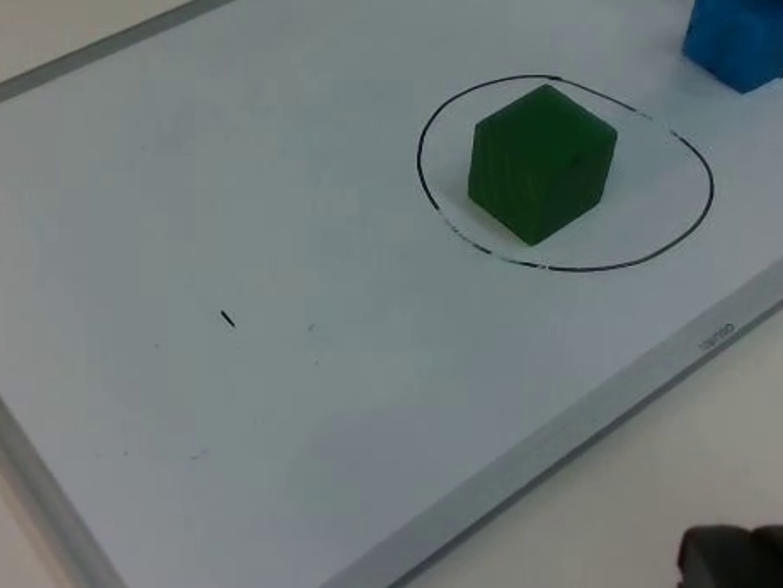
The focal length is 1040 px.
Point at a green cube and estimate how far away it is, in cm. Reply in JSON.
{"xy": [540, 162], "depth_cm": 49.8}
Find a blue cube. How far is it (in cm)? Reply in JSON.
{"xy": [749, 26], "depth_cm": 57.5}
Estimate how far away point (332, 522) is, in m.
0.43
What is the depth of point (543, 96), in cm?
52.7
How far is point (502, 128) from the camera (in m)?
0.51
